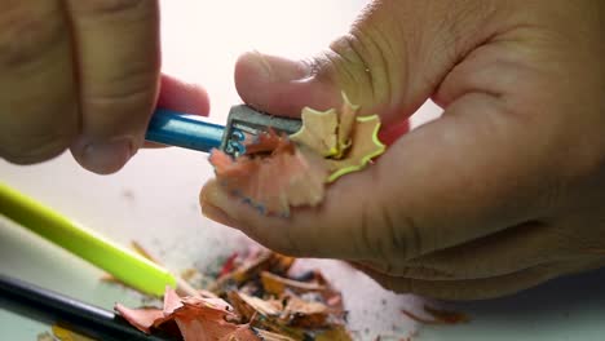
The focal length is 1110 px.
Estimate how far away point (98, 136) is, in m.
0.261
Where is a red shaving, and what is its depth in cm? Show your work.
Position in the image: (273, 175)
Endpoints: (212, 164), (323, 182)
Size in pixels = √((323 − 212)² + (182 − 164)²) = 112 px
True size ≈ 2.4 cm
Distance = focal length × true size / size in pixels = 1110 × 2.4 / 112 = 23.8 cm
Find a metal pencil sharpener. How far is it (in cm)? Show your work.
Position in the image: (252, 128)
Endpoints: (222, 136), (300, 120)
Size in pixels = √((300 − 222)² + (136 − 120)²) = 80 px
True size ≈ 1.8 cm
Distance = focal length × true size / size in pixels = 1110 × 1.8 / 80 = 25.0 cm
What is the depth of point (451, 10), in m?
0.266
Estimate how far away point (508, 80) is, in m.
0.246
